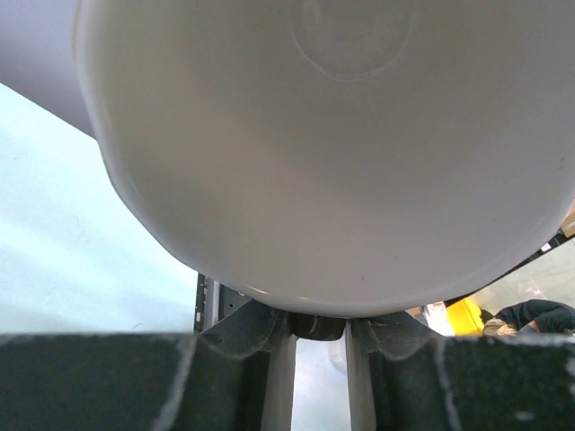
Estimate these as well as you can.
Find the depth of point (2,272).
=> 410 millimeters
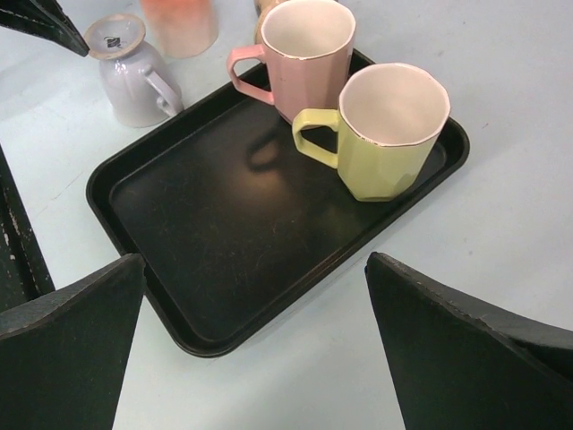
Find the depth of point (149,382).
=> 320 millimeters
